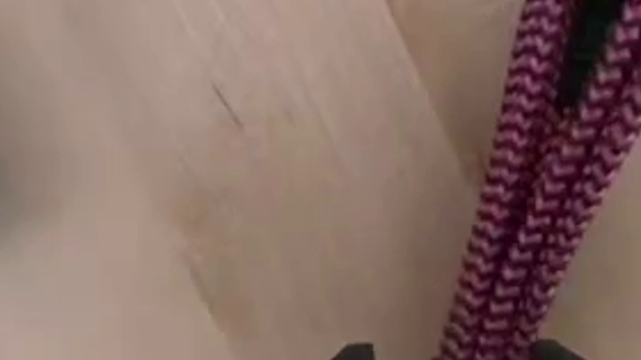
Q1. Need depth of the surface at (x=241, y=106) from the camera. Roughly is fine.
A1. roughly 5 in

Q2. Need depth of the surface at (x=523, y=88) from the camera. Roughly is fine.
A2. roughly 4 in

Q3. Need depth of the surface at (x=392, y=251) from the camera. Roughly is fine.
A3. roughly 4 in

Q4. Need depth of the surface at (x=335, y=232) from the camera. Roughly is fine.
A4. roughly 5 in

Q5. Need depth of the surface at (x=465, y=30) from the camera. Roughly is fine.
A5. roughly 4 in

